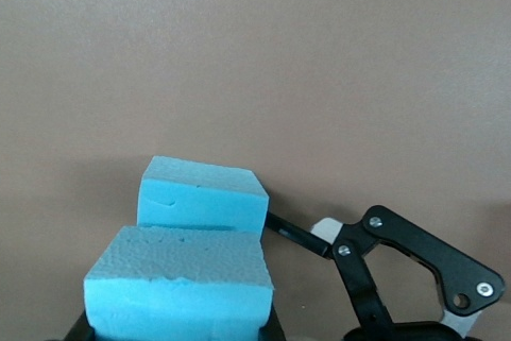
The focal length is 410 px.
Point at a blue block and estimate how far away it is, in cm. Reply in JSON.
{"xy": [182, 193], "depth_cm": 18.3}
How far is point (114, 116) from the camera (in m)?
0.239
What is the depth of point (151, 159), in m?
0.244
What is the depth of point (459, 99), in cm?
24.5
